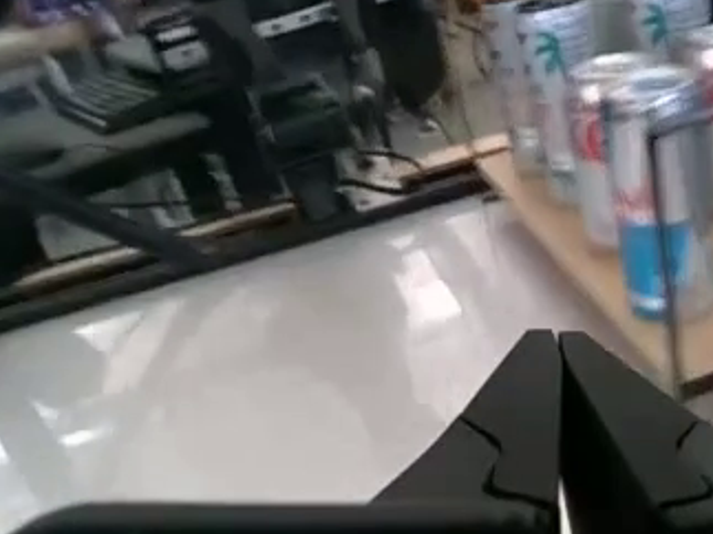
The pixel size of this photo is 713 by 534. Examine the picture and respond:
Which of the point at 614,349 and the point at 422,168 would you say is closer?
the point at 614,349

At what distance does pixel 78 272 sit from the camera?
0.803 m

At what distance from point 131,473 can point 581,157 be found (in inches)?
13.74

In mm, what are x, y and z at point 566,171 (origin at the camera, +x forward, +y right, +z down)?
(521, 159, -72)

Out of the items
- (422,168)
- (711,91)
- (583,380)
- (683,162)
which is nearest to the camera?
(583,380)

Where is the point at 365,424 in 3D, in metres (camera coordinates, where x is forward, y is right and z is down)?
(0.458, 0.008, 0.099)

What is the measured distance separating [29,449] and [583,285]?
0.404m

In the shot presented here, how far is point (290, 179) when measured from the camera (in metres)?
0.746

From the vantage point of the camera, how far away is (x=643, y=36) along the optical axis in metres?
0.510

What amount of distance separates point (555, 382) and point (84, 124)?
1.246 meters

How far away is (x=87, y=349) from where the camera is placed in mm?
671

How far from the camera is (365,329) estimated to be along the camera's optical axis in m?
0.562

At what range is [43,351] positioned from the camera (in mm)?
694

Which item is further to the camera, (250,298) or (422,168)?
(422,168)

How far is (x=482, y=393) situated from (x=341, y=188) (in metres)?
0.678

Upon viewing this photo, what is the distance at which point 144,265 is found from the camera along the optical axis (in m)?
0.775

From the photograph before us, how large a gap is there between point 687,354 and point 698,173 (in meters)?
0.094

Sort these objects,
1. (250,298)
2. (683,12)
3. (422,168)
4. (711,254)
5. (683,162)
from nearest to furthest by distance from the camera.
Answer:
1. (683,162)
2. (711,254)
3. (683,12)
4. (250,298)
5. (422,168)

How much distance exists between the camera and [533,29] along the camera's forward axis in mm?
484

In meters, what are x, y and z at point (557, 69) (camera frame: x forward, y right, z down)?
(0.490, 0.143, -0.141)

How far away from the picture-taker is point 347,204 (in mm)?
750

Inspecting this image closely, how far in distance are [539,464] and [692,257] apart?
0.330 metres

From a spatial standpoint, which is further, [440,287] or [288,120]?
[288,120]
